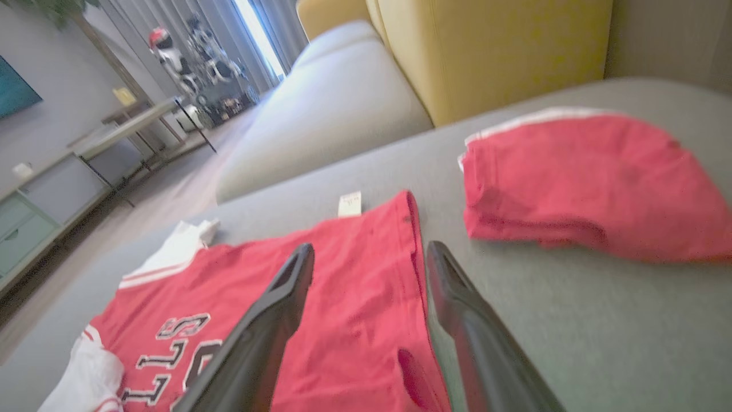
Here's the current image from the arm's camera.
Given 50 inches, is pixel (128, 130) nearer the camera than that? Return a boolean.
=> false
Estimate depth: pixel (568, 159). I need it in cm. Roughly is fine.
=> 21 centimetres
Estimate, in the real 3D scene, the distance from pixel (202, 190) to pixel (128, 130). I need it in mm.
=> 672 millimetres
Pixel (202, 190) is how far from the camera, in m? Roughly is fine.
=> 1.75 metres
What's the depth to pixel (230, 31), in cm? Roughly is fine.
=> 311 centimetres
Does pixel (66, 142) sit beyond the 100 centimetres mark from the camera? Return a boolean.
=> true
